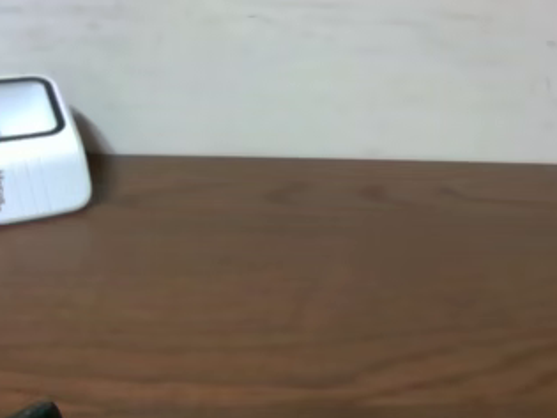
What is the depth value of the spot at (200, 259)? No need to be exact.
18 inches

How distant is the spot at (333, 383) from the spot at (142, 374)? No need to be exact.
4 inches

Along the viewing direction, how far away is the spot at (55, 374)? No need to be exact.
13 inches

